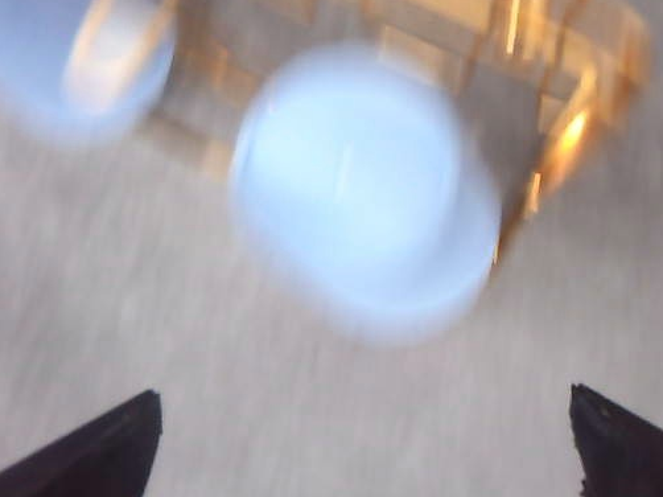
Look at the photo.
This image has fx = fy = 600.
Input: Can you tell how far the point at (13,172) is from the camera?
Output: approximately 31.9 cm
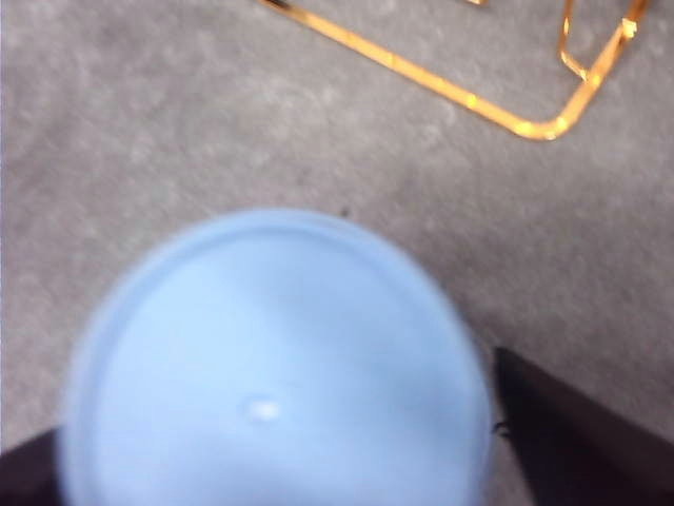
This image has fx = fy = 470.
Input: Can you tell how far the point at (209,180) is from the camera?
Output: approximately 20.2 cm
